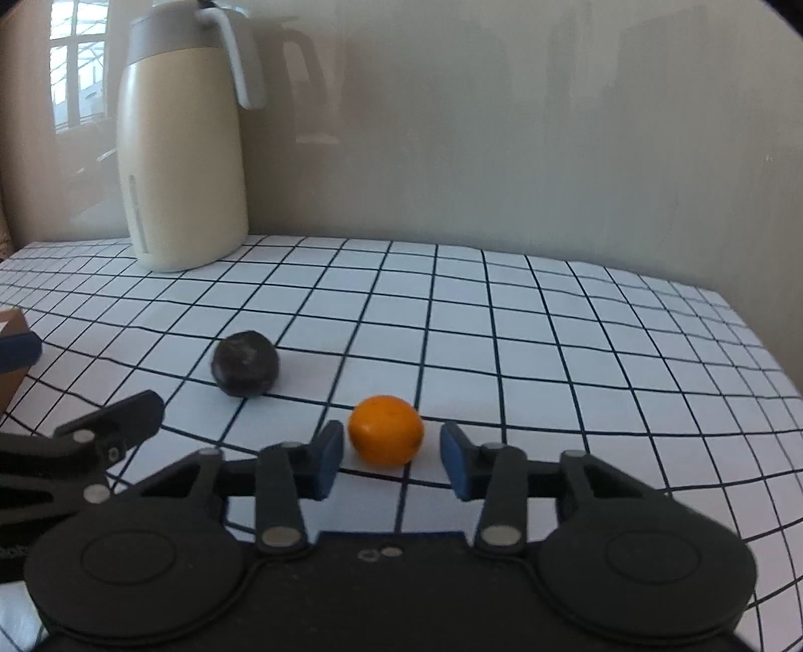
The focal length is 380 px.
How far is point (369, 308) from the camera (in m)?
0.275
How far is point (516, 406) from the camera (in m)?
0.198
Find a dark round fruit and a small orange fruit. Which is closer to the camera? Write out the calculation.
Dark round fruit: at (246, 363), depth ~ 18.8 cm
Small orange fruit: at (385, 431), depth ~ 14.8 cm
Comparison: 14.8 < 18.8
Answer: small orange fruit
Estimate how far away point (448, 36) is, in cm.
26.4
